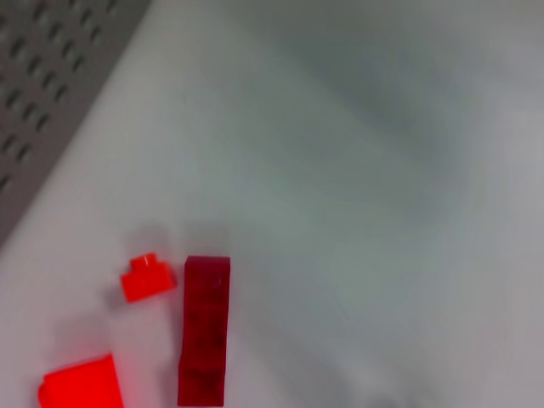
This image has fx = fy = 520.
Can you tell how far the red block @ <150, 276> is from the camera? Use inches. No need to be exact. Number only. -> 7
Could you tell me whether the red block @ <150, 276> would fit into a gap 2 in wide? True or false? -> True.
